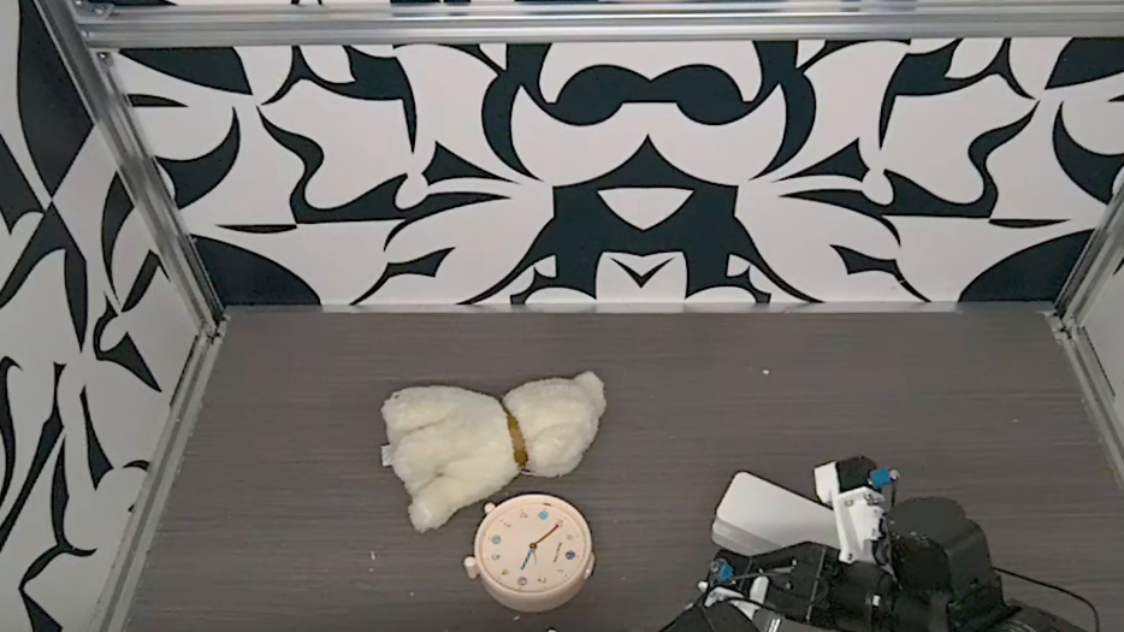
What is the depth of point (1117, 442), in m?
1.16
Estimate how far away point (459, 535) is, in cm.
100.0
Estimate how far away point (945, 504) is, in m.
0.67
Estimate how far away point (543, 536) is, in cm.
97.9
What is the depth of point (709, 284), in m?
1.26
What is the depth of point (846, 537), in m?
0.76
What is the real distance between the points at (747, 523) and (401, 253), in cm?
58.0
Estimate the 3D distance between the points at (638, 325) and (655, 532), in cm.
34.6
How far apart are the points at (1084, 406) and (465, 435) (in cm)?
77.2
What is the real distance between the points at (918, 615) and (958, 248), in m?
0.67
